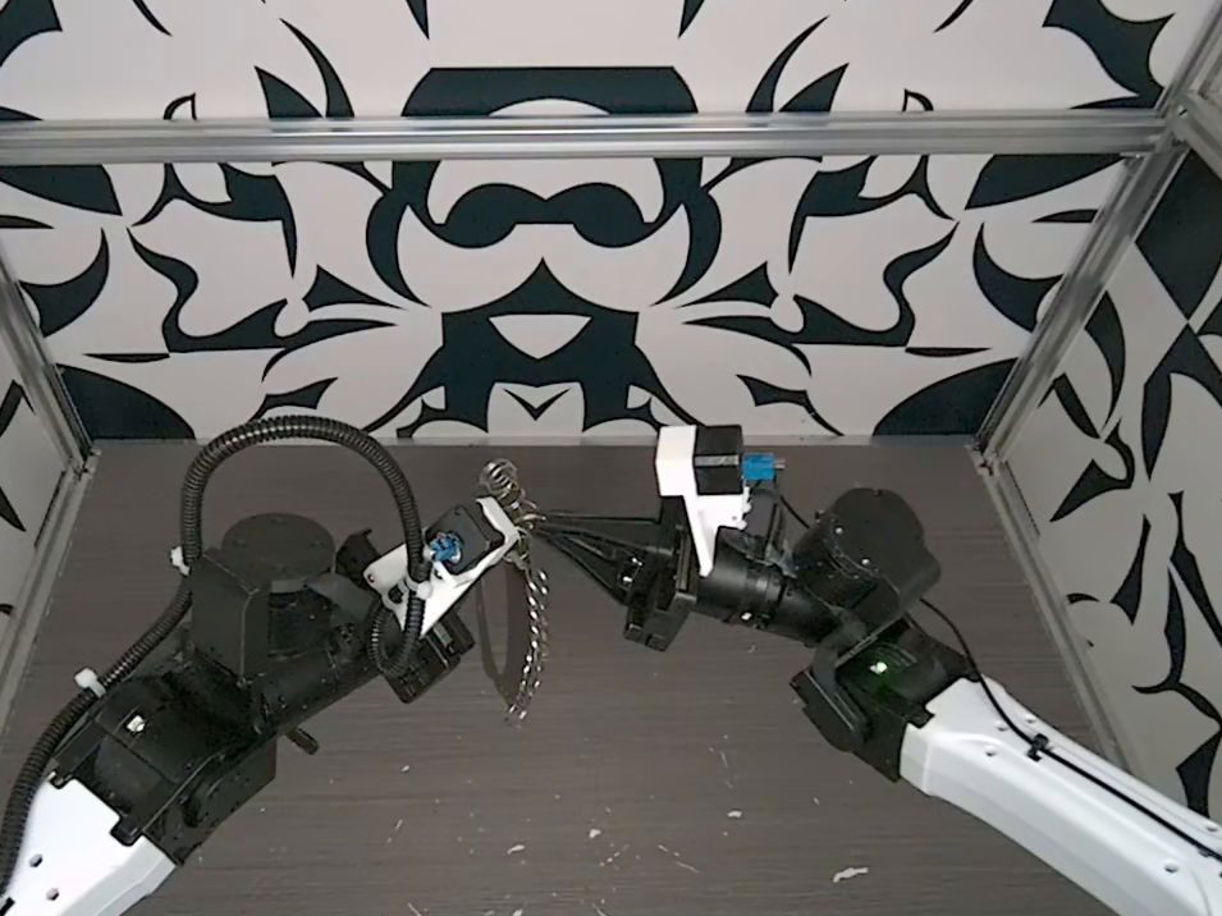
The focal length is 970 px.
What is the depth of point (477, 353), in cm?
116.7
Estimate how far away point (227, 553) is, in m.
0.479
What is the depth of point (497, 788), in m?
0.942
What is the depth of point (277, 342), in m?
1.164
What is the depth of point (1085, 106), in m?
0.949
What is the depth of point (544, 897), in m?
0.875
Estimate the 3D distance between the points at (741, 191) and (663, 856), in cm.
67.5
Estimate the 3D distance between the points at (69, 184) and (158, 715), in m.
0.740
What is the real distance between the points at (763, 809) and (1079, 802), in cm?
45.3
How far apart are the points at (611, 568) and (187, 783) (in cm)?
29.8
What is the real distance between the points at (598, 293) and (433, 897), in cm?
67.6
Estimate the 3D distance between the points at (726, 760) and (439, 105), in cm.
69.8
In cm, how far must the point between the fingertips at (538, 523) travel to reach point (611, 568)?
5.8
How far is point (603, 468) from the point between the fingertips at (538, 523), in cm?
9.4
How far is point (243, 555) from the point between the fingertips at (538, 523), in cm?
20.7
